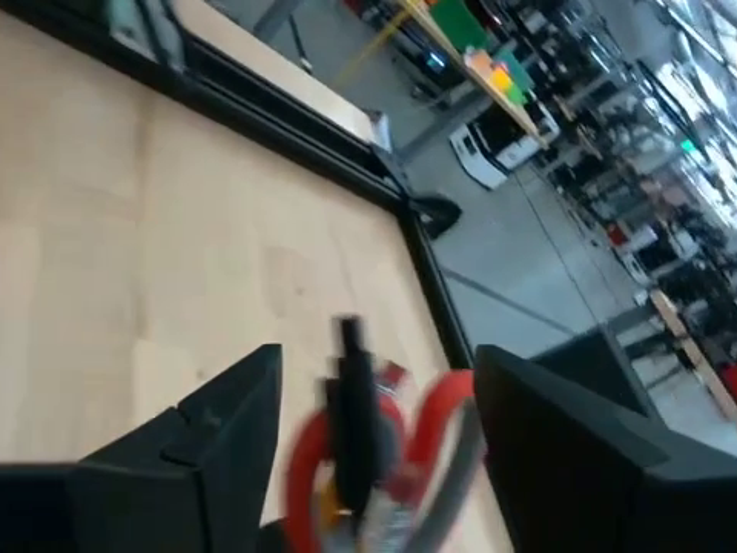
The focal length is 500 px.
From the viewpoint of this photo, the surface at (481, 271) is 3.192m away.
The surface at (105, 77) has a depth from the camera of 0.317m.
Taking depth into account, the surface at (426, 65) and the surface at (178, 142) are 4.185m apart.
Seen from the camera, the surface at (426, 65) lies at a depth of 4.141m.
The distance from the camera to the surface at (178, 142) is 0.339m.
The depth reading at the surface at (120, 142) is 0.298m.
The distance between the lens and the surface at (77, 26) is 0.301m.
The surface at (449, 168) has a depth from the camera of 3.842m.
